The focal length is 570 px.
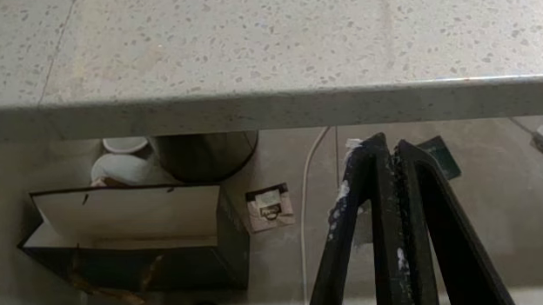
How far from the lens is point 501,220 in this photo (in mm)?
1130

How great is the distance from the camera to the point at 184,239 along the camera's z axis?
40.05 inches

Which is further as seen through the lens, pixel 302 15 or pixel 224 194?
pixel 224 194

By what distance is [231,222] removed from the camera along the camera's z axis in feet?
3.439

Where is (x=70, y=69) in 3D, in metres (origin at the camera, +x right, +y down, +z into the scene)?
(-0.110, -0.046, 0.331)

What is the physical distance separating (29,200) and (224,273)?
14.52 inches

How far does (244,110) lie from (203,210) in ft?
2.261

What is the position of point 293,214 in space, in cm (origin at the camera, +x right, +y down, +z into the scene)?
(4.9, 13.1, 120.0)

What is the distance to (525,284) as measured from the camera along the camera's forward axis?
1.061m

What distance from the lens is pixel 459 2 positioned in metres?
0.315

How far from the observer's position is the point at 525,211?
1.131 meters

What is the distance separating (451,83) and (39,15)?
0.791 ft

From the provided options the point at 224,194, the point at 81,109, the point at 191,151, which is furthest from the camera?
the point at 191,151

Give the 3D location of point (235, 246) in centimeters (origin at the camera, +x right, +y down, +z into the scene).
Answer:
(-6.5, 17.6, 106.3)

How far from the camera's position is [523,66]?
290 mm

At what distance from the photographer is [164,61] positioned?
324 millimetres

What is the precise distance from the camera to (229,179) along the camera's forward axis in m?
1.259

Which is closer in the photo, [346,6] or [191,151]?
[346,6]

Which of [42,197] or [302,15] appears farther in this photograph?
[42,197]

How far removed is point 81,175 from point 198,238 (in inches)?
13.95

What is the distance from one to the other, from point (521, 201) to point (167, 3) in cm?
101.2

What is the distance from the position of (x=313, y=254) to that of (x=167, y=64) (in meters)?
0.879

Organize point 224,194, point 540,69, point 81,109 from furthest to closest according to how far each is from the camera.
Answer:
point 224,194
point 81,109
point 540,69
